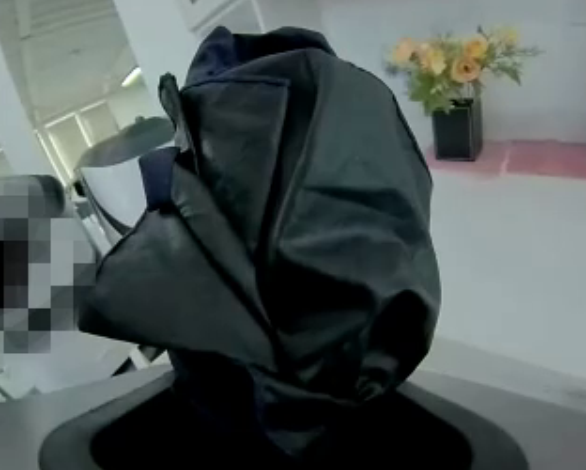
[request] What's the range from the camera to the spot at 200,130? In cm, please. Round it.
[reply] 7 centimetres
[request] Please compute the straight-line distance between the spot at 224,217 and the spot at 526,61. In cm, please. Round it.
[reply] 73 centimetres
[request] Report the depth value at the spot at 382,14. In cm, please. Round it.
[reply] 58 centimetres
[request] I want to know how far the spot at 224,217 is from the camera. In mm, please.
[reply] 71 millimetres
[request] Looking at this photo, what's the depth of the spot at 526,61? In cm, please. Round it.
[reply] 44 centimetres
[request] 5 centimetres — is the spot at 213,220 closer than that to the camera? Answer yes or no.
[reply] No
